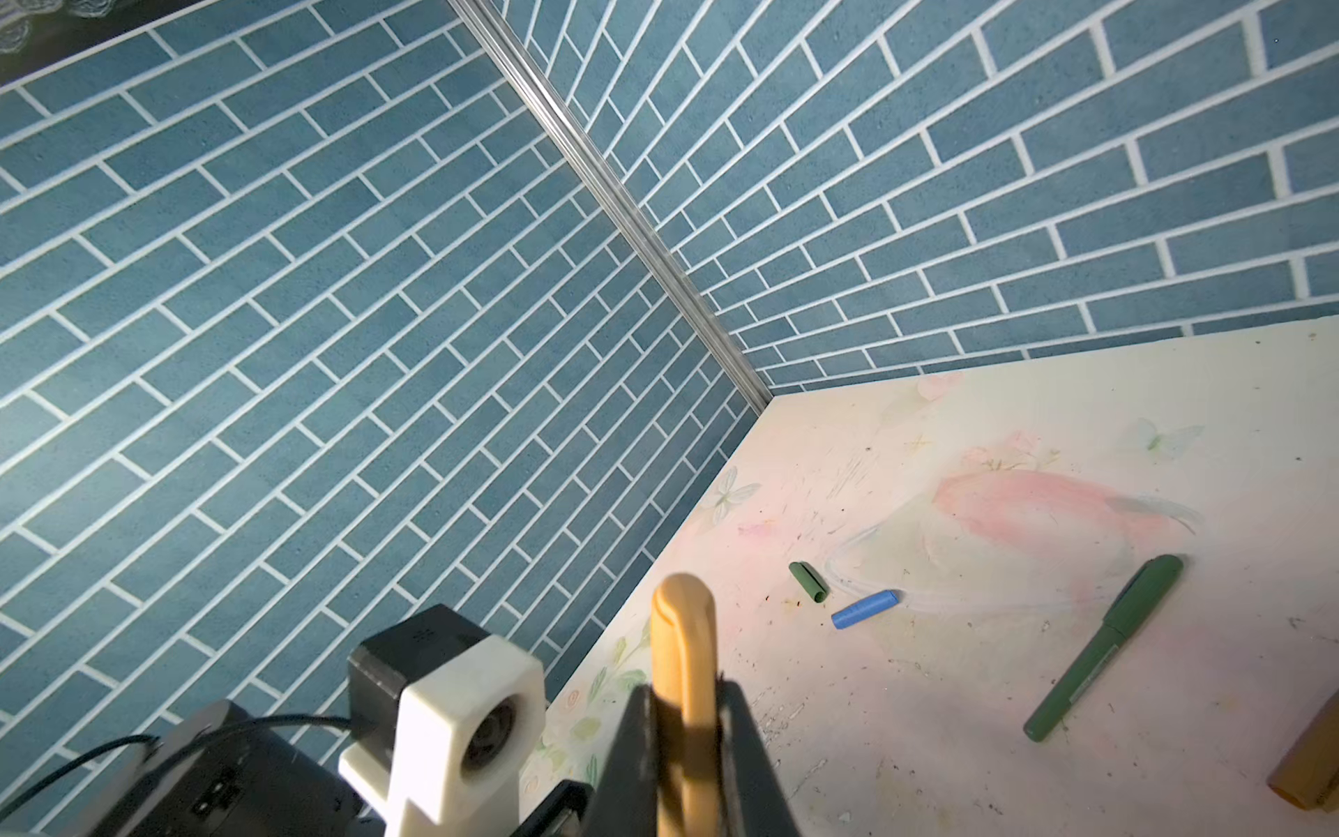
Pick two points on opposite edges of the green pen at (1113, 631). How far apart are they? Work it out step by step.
Real size ≈ 14.1 cm
Edges: (1031, 739), (1172, 555)
Size in the image = sqrt((1172 - 1031)^2 + (739 - 555)^2) = 232 px
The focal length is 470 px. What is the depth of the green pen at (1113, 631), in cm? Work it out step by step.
Distance = focal length * real size / size in the image = 470 * 14.1 / 232 = 28.6 cm
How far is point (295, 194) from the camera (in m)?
0.561
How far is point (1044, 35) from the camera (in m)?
0.340
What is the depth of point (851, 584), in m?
0.455
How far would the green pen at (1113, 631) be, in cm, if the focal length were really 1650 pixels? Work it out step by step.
Distance = focal length * real size / size in the image = 1650 * 14.1 / 232 = 100.3 cm
